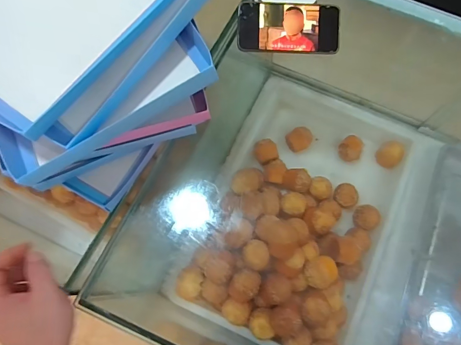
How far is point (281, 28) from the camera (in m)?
0.543
